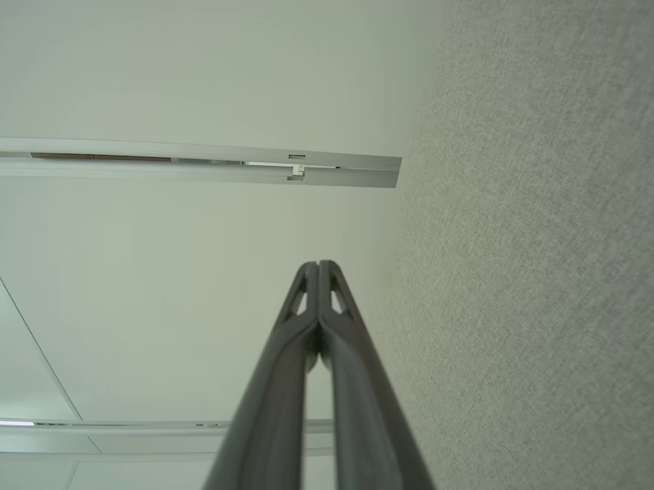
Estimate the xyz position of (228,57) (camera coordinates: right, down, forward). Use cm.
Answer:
(-17.8, -34.1, 59.6)

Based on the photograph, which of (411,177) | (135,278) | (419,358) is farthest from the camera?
(135,278)

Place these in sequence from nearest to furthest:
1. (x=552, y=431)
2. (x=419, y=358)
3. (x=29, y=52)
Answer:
(x=552, y=431), (x=419, y=358), (x=29, y=52)

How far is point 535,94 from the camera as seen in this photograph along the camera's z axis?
0.616 ft

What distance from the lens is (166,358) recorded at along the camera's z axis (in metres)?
1.052

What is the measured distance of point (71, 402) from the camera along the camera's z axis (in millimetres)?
1154

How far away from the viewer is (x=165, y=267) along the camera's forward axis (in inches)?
33.73

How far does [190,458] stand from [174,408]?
33.2 cm

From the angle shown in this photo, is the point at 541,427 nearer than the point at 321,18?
Yes

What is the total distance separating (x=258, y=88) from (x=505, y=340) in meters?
0.602

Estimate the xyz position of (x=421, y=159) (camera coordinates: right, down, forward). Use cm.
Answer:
(9.4, -8.6, 34.2)

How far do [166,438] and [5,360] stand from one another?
2.142 feet

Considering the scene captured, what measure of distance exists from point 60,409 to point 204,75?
4.444 ft

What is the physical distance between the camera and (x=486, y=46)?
0.774 feet

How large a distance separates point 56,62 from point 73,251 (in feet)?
1.464

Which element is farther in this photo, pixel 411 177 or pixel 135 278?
pixel 135 278

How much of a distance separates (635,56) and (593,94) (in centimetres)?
2.1

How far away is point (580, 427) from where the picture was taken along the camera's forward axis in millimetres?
158

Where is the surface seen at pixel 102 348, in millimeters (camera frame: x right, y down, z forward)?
(-702, 326, 1006)

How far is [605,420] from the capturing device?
0.480 ft

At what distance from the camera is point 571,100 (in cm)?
16.6

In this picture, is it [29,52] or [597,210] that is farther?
[29,52]

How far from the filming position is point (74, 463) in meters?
1.298
